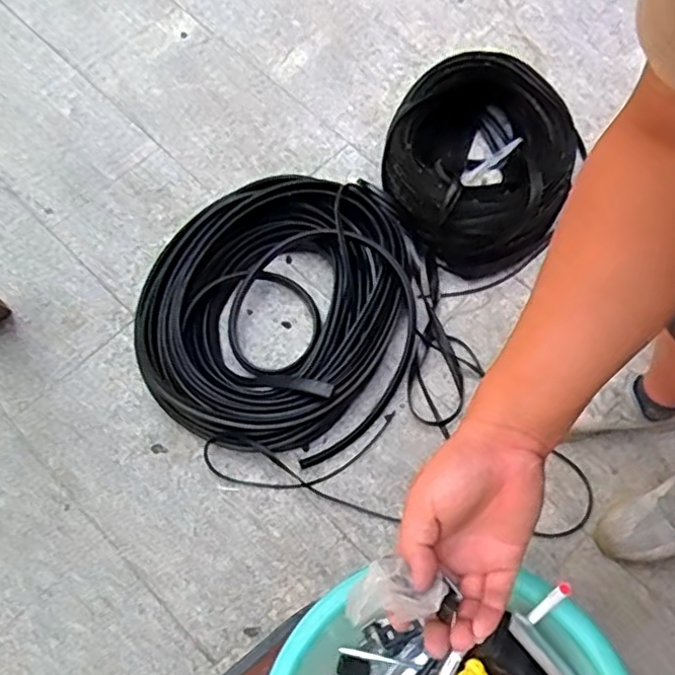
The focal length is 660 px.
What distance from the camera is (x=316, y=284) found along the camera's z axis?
135.5 cm

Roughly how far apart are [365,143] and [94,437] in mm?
851

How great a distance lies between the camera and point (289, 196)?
1385 mm

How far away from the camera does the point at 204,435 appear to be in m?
1.205

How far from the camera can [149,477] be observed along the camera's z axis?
4.003 ft

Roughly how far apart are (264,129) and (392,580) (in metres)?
1.281

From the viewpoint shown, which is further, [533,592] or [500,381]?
[533,592]

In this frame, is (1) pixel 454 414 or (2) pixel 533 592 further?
(1) pixel 454 414

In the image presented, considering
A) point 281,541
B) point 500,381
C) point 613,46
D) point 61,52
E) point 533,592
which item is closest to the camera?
point 500,381

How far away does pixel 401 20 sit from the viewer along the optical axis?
5.524ft

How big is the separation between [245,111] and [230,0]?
0.426 meters

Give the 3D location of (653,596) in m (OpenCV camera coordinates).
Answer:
(0.526, 0.431, 1.061)

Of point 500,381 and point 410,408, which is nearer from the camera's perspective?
point 500,381

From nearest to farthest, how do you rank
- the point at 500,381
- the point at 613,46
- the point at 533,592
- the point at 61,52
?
the point at 500,381 < the point at 533,592 < the point at 613,46 < the point at 61,52

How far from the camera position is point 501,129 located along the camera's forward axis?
4.806ft

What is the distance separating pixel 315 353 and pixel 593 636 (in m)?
0.786

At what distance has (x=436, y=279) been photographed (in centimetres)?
130.9

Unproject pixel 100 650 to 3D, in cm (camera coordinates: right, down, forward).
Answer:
(-39.8, 52.7, 110.3)

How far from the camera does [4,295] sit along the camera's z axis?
1.412m

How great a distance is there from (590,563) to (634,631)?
12.5 centimetres

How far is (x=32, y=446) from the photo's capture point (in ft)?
4.150

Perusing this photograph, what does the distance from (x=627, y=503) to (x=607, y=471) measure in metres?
0.062

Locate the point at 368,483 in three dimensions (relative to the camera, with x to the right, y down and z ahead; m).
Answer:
(0.056, 0.264, 1.177)
